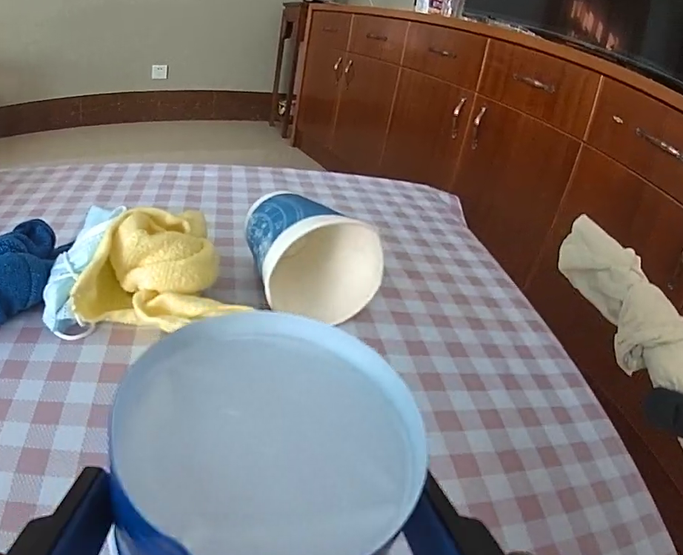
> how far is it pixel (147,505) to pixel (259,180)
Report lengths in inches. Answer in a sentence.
They're about 16.9 inches apart.
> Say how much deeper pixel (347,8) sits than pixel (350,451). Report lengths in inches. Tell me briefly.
Around 62.5 inches deeper.
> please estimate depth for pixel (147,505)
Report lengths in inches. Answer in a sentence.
The camera is 2.8 inches from pixel (147,505).
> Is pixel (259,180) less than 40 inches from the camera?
Yes
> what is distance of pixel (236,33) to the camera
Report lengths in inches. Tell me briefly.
Roughly 90.2 inches.
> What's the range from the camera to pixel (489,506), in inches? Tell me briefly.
About 7.4 inches.
